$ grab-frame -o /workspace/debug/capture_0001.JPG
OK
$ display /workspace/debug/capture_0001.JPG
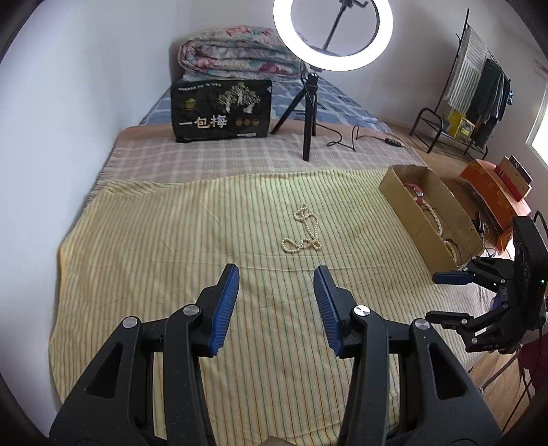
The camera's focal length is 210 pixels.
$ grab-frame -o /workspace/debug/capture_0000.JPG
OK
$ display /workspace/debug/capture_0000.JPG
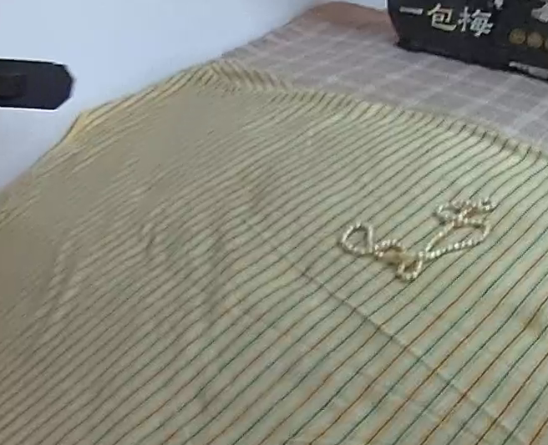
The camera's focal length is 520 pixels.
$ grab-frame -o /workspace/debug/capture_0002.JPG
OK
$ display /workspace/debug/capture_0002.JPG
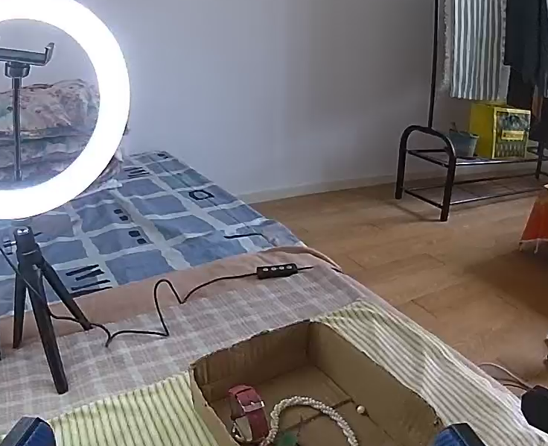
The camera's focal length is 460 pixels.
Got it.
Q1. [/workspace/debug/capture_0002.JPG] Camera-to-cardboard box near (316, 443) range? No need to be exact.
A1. The cardboard box near (316, 443) appears at a camera distance of 42 cm.

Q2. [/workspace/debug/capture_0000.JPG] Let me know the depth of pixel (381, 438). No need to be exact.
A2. The camera's distance to pixel (381, 438) comes out to 20 cm.

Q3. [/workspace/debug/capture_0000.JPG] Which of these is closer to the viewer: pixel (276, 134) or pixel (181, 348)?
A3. Of pixel (276, 134) and pixel (181, 348), the camera is closer to pixel (181, 348).

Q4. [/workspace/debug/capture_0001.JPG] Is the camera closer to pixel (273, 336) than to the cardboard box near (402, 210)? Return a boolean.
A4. True

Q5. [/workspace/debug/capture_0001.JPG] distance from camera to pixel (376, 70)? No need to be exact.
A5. Relative to the camera, pixel (376, 70) sits at a depth of 138 cm.

